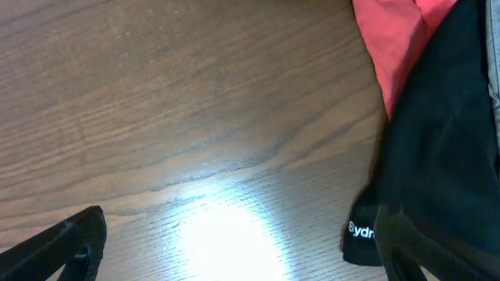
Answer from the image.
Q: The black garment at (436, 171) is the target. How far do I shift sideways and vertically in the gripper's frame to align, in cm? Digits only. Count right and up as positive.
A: (17.0, -6.0)
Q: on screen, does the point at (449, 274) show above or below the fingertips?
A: below
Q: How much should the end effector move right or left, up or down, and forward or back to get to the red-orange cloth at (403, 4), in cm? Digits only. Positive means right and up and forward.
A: (13.4, 7.0, 17.3)
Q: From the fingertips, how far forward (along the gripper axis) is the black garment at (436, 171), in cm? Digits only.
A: 12.6
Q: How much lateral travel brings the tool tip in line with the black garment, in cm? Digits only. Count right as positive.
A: 17.0
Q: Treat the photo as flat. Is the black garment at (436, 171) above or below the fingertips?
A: above
